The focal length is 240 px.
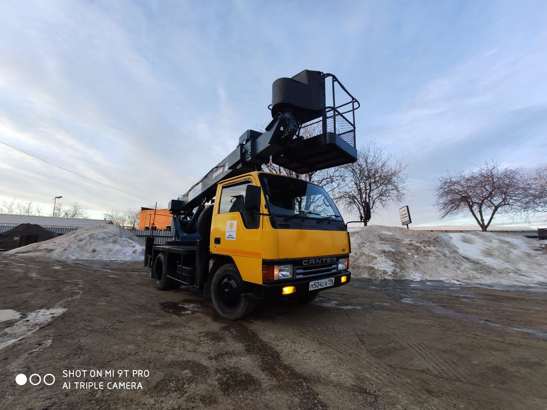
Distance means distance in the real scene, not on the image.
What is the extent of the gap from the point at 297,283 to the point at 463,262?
10.1m

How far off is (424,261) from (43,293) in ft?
41.2

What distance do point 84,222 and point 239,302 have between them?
181ft

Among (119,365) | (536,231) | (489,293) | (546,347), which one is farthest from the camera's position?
(536,231)

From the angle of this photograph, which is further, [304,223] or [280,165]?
[280,165]

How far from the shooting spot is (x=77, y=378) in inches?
94.0

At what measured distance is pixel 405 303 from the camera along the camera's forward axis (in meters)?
5.70

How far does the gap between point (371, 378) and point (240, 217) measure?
277 cm

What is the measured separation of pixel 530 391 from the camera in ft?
7.66

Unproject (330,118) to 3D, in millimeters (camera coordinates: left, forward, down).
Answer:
(-1152, 4829, -1751)

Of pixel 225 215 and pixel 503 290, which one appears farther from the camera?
pixel 503 290

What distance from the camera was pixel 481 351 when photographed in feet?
10.5

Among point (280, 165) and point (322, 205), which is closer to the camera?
point (322, 205)

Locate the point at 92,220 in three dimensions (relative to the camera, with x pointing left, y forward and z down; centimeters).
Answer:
(3712, 4969, 313)

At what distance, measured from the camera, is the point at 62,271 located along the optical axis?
29.9 ft

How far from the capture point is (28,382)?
227 centimetres

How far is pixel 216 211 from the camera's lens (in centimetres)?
497

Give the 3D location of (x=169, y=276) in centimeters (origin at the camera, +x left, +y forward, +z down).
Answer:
(270, 625, 184)

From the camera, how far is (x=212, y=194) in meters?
6.94

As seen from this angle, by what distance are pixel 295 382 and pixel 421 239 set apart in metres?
11.8

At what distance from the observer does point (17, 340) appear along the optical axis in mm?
3129

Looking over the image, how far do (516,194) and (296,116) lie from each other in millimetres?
22975

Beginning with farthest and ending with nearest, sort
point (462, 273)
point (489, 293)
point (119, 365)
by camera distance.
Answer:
1. point (462, 273)
2. point (489, 293)
3. point (119, 365)
